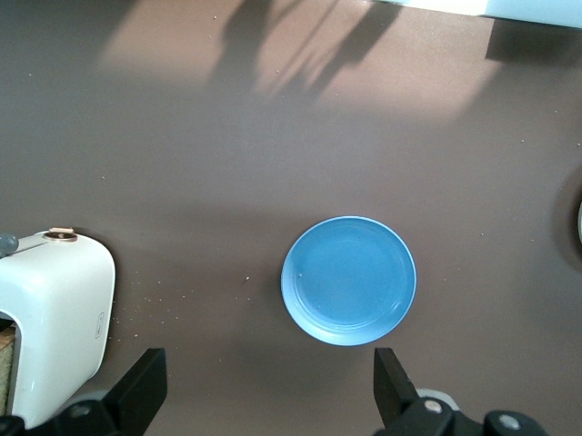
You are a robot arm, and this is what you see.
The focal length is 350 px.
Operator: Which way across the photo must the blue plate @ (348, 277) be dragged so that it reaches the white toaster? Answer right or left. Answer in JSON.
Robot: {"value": "left"}
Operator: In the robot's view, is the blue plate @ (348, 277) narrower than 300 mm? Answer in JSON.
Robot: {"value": true}
